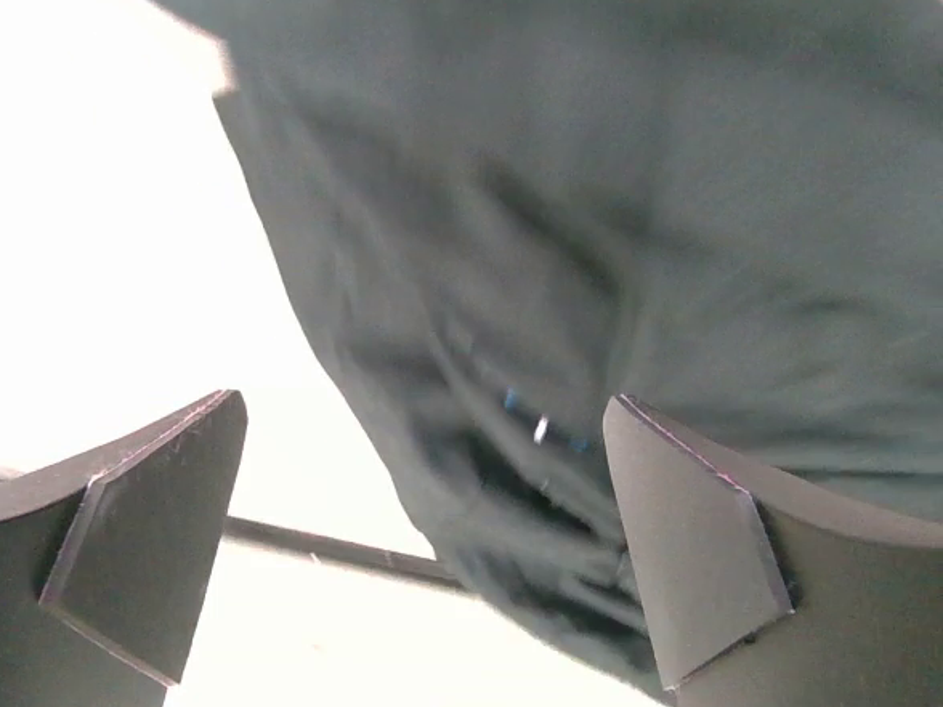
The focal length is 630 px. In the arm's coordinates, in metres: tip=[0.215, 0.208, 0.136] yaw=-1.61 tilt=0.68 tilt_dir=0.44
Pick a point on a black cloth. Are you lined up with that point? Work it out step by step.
Black cloth: pixel (563, 180)
Where the gripper would land, going straight down: (527, 303)
Error right in the image ≈ 0.012 m
Error up in the image ≈ 0.050 m
Image right, in the arm's axes = (cos(yaw), sin(yaw)) = (cos(-1.61), sin(-1.61)) = (-0.039, -0.999)
Image up, in the arm's axes = (-sin(yaw), cos(yaw)) = (0.999, -0.039)
Move = error right × image right + error up × image up = 0.012 × (-0.039, -0.999) + 0.050 × (0.999, -0.039) = (0.049, -0.014) m
Target = tip + move = (0.215, 0.208) + (0.049, -0.014) = (0.264, 0.194) m
Distance to move = √(0.049² + (-0.014)²) = 0.051 m
Lined up (within 0.02 m)? 0.051 ≥ 0.02, so no
